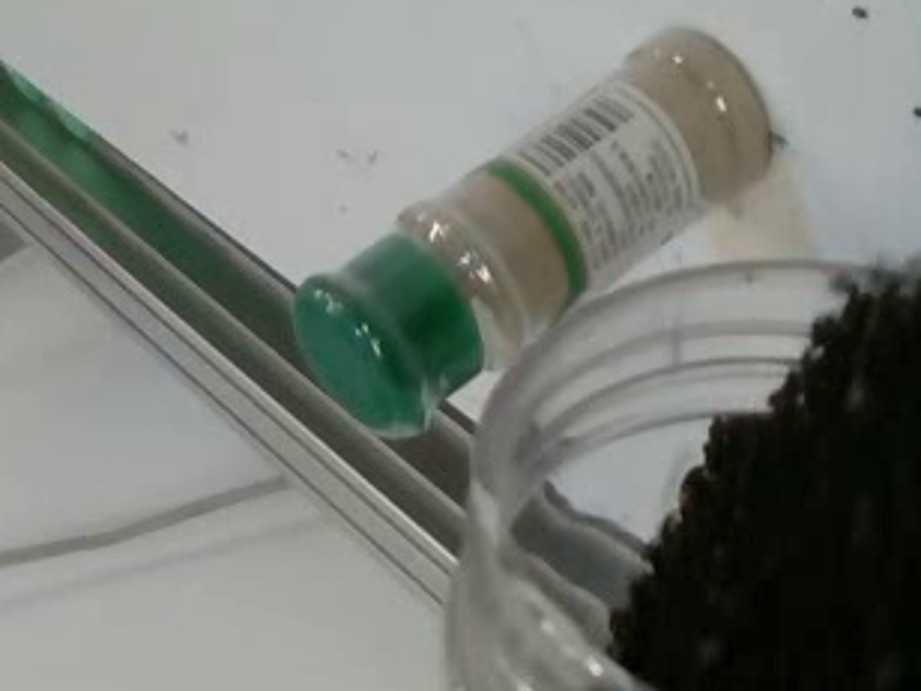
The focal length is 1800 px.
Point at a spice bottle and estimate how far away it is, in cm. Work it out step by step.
Position in the image: (482, 264)
Opposite edges: (325, 382), (749, 81)
Apparent size = √((749 − 325)² + (382 − 81)²) = 520 px
True size ≈ 11.0 cm
Depth = focal length × true size / apparent size = 1800 × 11.0 / 520 = 38.1 cm
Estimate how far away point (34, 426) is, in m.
0.96
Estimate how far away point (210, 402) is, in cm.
92.9
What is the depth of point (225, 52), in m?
0.60
